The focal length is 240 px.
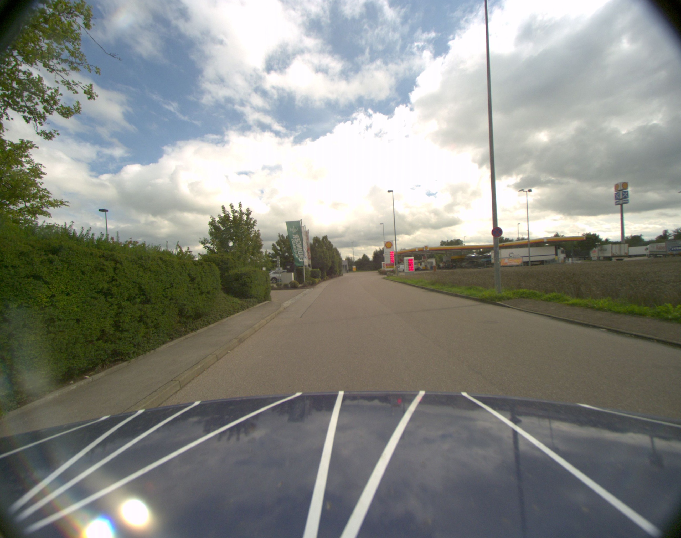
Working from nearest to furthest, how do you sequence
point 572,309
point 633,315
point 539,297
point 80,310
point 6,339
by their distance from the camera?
point 6,339 < point 80,310 < point 633,315 < point 572,309 < point 539,297

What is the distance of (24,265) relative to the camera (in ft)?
8.54

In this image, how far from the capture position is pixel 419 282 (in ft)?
62.6

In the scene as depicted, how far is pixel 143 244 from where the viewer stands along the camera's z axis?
23.4 meters

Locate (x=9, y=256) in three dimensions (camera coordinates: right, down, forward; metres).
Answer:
(-3.72, -0.17, 2.68)

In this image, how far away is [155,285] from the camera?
14.2 ft

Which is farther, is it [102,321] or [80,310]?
[102,321]

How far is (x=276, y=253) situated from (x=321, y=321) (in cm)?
2612

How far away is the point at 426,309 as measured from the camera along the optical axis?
921cm

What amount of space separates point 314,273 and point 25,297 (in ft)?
83.5

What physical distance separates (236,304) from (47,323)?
581 centimetres

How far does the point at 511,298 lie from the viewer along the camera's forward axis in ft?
29.9

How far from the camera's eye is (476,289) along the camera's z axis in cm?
1213

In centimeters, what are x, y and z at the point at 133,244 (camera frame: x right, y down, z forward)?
(-2052, -271, 2352)

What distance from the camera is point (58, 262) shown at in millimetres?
2840

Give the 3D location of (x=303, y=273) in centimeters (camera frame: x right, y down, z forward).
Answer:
(-396, 17, 2501)

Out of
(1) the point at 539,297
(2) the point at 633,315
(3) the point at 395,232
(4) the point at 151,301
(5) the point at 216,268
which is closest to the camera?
(4) the point at 151,301

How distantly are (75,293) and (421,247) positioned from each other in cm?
5904

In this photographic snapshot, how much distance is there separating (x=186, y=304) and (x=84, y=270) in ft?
7.25

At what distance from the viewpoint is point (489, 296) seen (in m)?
9.75

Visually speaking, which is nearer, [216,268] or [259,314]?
[259,314]

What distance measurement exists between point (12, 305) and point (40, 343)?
20.2 inches

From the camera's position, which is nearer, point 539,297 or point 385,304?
point 539,297
